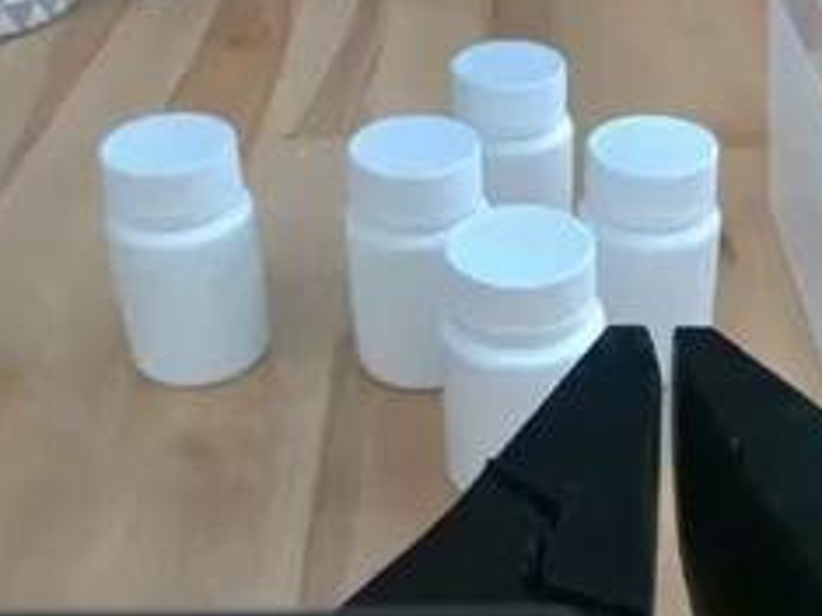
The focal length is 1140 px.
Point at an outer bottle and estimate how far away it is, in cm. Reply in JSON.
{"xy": [176, 197], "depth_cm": 29.8}
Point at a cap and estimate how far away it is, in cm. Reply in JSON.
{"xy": [648, 152], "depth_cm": 30.5}
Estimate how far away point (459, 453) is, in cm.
28.8
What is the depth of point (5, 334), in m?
0.348
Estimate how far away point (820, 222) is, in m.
0.329
